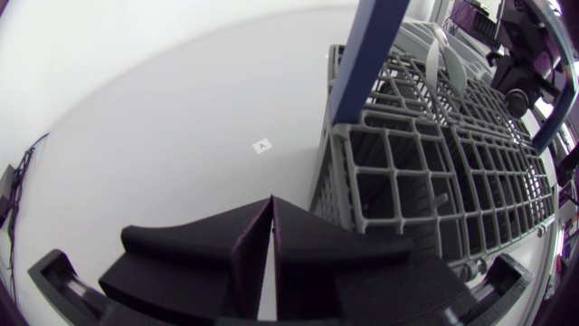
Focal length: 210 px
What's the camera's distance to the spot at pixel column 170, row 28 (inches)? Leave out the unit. 14.7
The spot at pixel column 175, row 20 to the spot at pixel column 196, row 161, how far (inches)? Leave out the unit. 14.9
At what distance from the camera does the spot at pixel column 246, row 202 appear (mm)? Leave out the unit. 190
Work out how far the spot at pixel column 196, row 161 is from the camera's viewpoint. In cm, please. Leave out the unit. 21.8
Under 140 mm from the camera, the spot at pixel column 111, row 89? no
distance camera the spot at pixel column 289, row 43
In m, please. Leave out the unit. 0.380
